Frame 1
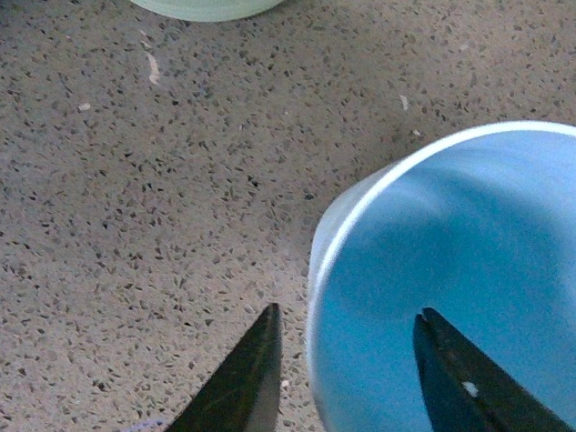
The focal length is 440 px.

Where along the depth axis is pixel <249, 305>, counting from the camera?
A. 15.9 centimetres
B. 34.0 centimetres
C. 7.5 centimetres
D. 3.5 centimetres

A. 15.9 centimetres

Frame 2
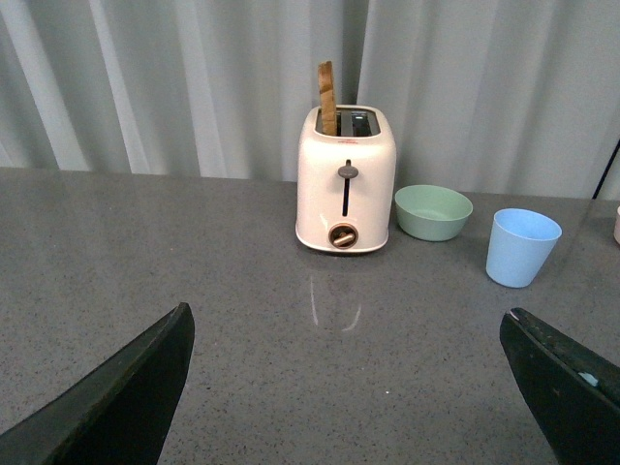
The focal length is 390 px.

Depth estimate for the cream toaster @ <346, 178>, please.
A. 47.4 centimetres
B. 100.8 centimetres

A. 47.4 centimetres

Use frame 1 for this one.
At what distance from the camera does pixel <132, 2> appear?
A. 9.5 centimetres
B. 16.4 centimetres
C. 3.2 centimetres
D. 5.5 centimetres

B. 16.4 centimetres

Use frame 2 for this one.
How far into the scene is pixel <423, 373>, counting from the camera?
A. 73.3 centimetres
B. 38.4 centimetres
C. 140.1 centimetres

B. 38.4 centimetres

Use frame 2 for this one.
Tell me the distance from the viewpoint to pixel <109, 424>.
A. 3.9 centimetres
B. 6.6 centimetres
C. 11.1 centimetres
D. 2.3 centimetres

B. 6.6 centimetres

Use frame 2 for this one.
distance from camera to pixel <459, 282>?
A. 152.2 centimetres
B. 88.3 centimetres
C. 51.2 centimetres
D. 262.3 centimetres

C. 51.2 centimetres

